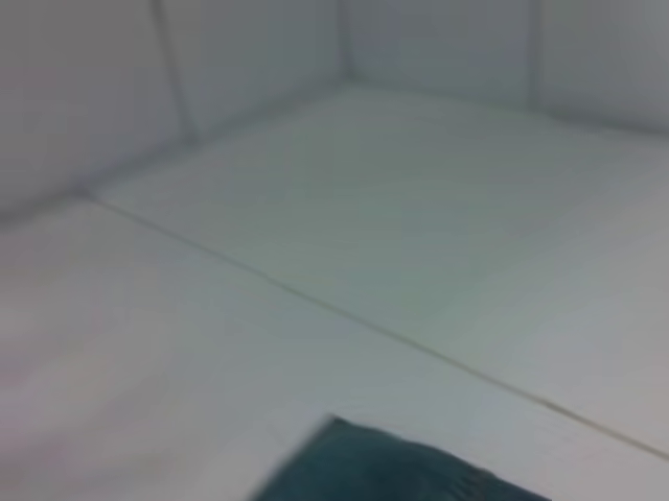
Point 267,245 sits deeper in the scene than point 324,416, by 9.4 in.
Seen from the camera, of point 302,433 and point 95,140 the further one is point 95,140.
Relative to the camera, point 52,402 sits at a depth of 19.7 in.
